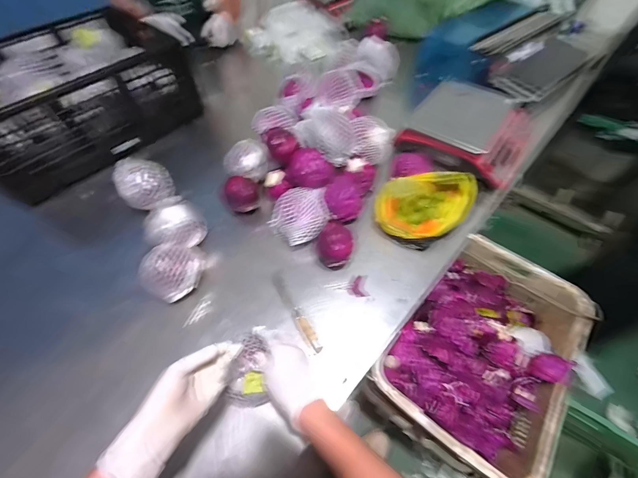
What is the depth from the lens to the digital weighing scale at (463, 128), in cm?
84.5
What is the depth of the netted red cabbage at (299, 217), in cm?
68.9
